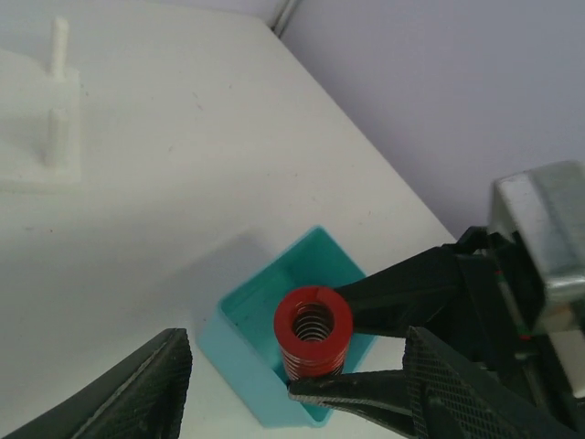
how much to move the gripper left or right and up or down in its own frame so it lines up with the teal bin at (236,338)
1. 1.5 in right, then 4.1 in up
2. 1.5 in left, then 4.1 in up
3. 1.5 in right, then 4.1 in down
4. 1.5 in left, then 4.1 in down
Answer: 4.
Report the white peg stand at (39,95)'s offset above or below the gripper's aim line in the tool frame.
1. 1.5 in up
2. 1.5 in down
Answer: 1.
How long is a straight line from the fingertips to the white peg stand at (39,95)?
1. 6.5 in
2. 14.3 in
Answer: 2.
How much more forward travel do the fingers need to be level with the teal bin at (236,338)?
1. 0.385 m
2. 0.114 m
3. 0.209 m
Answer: 2.
